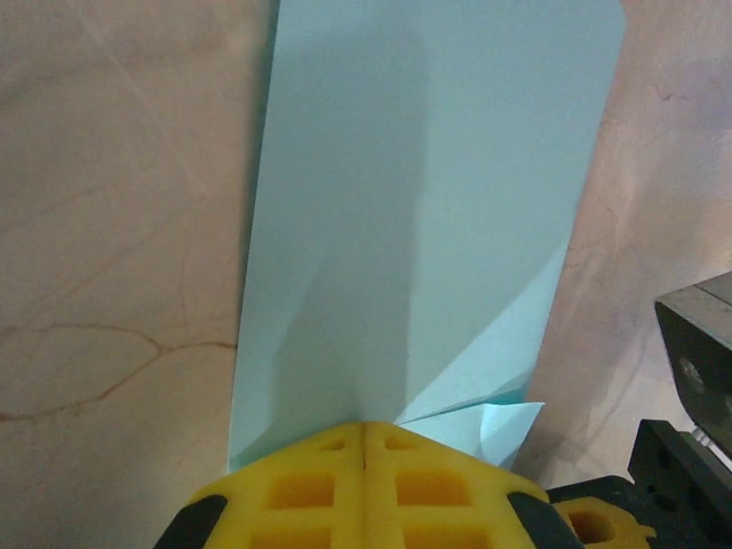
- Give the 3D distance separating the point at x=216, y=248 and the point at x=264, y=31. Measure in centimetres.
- Approx. 3.1 cm.
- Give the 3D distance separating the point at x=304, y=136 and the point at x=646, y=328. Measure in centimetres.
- Approx. 23.5 cm.
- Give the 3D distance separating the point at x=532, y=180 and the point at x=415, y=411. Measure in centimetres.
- Approx. 6.7 cm.
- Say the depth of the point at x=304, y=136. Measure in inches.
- Approx. 2.7 in.
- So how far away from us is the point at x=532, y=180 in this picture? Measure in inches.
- Approx. 4.6 in.
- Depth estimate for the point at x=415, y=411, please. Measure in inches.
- Approx. 4.1 in.
